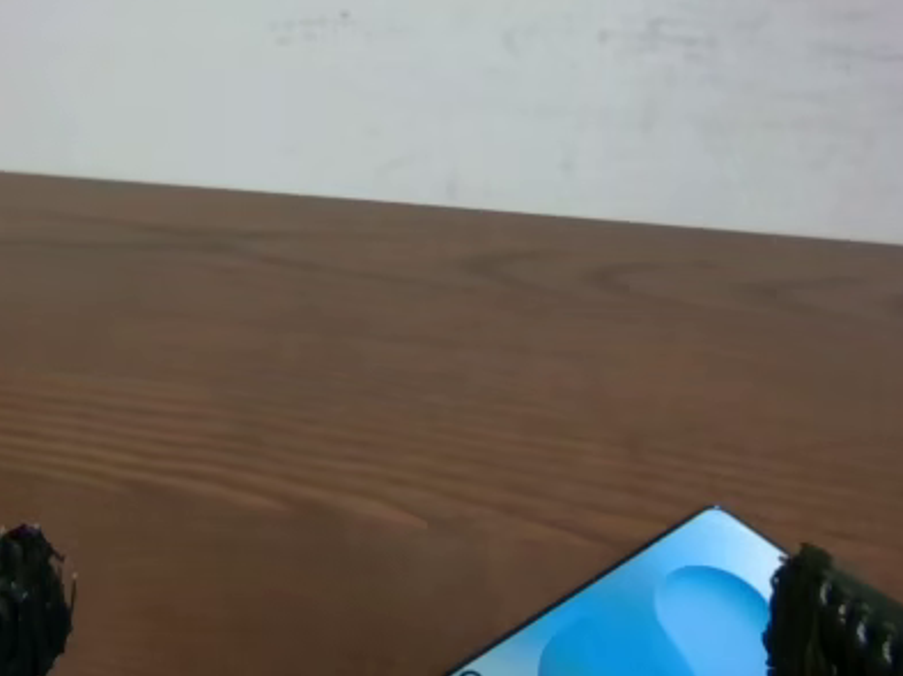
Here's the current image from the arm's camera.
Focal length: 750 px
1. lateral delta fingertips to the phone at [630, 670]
right: 7.7 cm
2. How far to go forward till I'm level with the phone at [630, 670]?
roughly 11.5 cm
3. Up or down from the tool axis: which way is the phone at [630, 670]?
down
